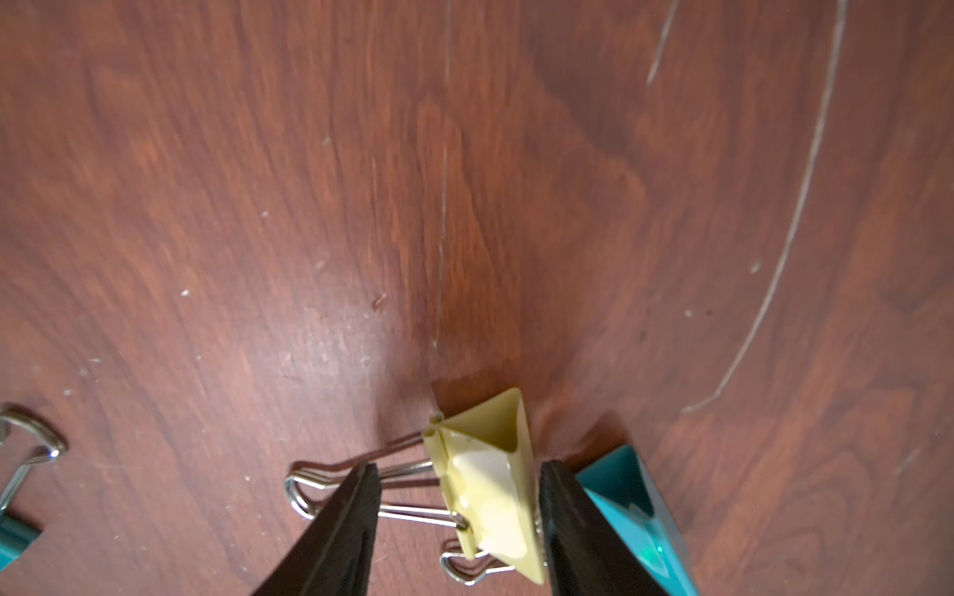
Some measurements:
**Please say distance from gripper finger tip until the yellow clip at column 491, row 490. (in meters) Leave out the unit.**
0.011

